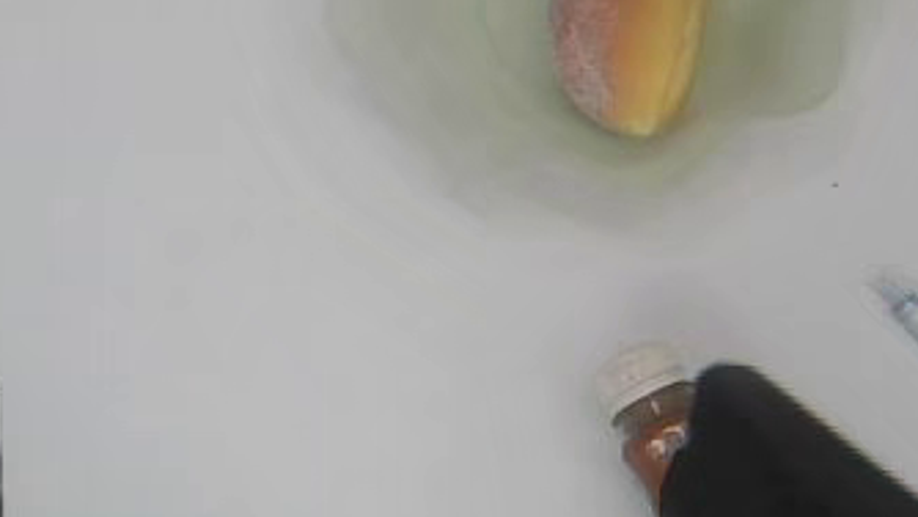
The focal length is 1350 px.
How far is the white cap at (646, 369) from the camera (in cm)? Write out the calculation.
Actual span: about 3.1 cm
Opposite edges: (601, 393), (677, 353)
Span in the image = sqrt((677 - 601)^2 + (393 - 353)^2) = 86 px
Distance from the camera = focal length * actual span / span in the image = 1350 * 3.1 / 86 = 48.7 cm
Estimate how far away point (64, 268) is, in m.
0.585
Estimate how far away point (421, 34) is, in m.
0.581
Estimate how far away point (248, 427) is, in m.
0.542
